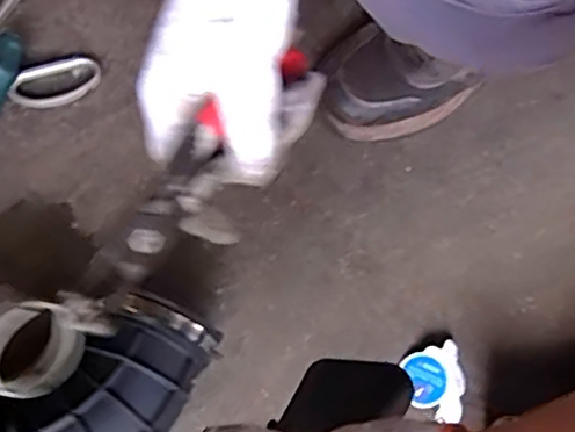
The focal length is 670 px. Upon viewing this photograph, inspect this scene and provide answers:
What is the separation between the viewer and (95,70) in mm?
645

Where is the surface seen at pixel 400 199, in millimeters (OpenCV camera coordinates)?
(103, -15, 621)

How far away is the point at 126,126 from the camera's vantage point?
0.641 m

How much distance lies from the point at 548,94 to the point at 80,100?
1.492ft

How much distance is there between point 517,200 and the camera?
0.627 meters

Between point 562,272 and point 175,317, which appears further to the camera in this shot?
point 562,272

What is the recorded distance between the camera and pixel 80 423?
453 millimetres

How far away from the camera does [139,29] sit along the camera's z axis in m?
0.675

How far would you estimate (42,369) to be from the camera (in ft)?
1.082

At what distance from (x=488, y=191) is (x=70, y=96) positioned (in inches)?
15.88

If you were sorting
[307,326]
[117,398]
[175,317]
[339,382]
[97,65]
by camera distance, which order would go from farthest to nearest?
[97,65] > [307,326] > [175,317] > [117,398] > [339,382]

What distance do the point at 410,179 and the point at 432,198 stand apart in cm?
2.6

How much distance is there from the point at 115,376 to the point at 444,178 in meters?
0.346

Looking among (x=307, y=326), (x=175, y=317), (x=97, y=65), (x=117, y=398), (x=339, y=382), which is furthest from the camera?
(x=97, y=65)

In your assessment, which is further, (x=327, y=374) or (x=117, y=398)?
(x=117, y=398)

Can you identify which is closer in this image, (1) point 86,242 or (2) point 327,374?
(2) point 327,374

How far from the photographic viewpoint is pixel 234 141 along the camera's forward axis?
0.371m

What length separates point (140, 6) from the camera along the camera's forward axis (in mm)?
684

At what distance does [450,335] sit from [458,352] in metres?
0.015

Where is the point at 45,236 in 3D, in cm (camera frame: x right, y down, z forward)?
(-21.6, 1.8, 59.2)

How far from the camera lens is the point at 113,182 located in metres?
0.619

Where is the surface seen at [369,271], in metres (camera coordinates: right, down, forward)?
(0.071, 0.048, 0.595)

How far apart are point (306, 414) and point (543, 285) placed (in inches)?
13.21
